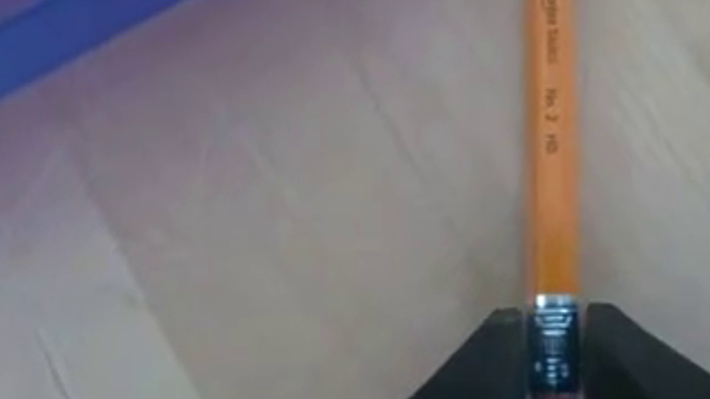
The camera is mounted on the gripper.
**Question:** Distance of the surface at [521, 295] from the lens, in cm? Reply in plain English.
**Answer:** The surface at [521, 295] has a depth from the camera of 9.1 centimetres.

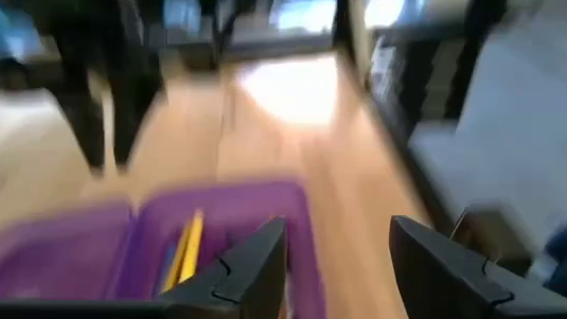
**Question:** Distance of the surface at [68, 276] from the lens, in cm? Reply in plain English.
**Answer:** The surface at [68, 276] has a depth from the camera of 29.5 centimetres.

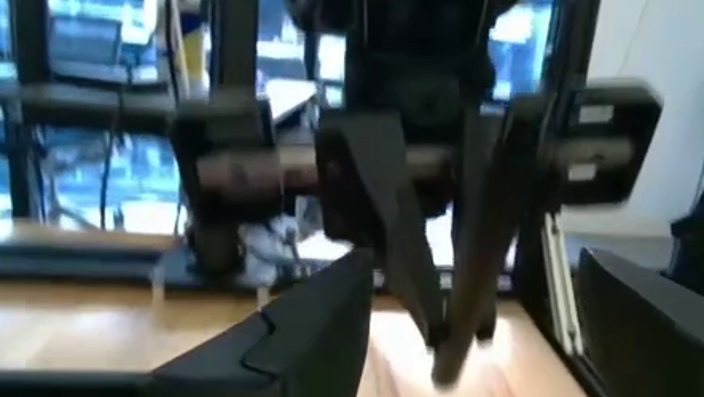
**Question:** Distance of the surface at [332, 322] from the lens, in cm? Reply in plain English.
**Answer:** The surface at [332, 322] has a depth from the camera of 7.6 centimetres.

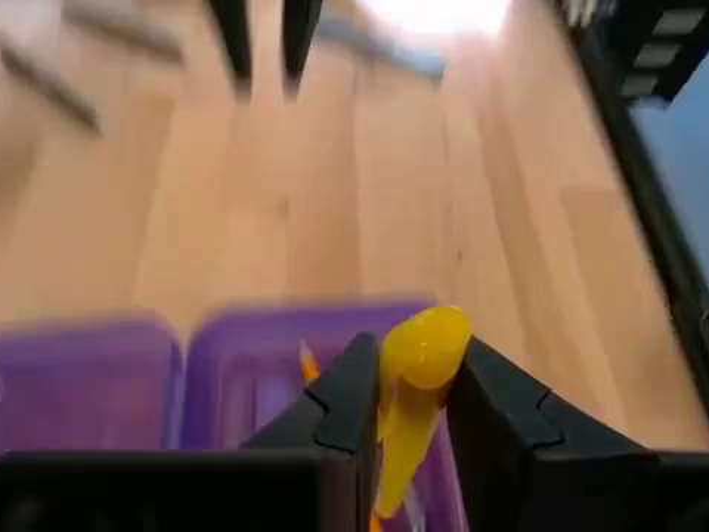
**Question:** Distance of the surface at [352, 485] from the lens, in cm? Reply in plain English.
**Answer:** The surface at [352, 485] has a depth from the camera of 5.3 centimetres.

